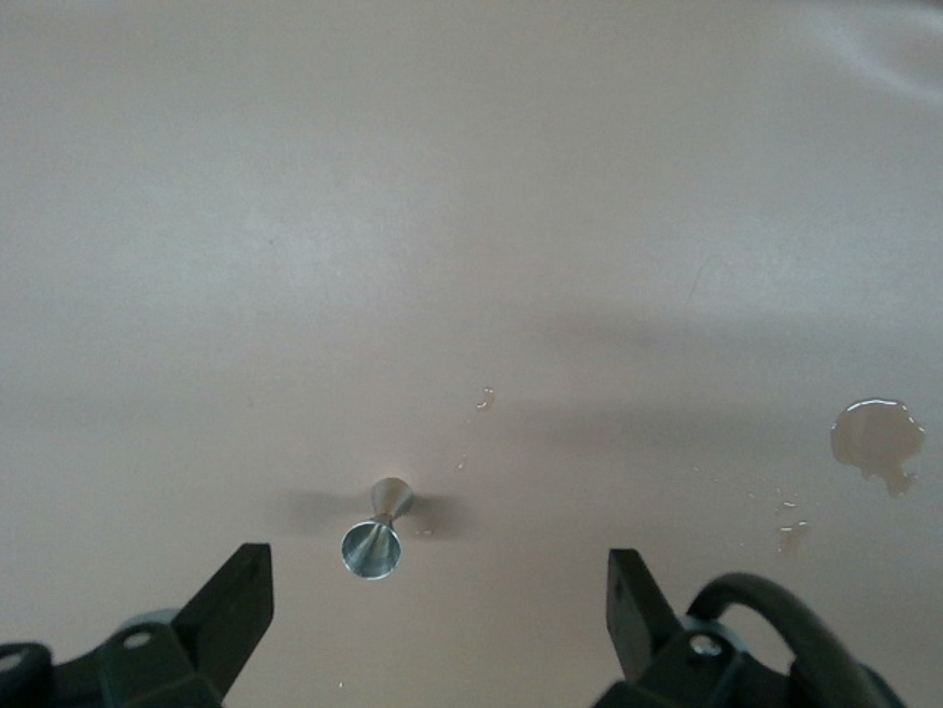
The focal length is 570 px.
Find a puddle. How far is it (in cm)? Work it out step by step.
Pixel: (875, 434)
Edge pixels: (861, 472), (904, 406)
Span in the image = √((904 − 861)² + (472 − 406)²) = 79 px
Actual span ≈ 7.8 cm
Distance from the camera = focal length × actual span ÷ span in the image = 570 × 7.8 ÷ 79 = 56.3 cm
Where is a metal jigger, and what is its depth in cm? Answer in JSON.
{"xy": [372, 549], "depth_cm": 46.6}
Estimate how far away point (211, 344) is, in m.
0.542
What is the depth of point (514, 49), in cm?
51.2
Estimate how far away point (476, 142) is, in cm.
52.2
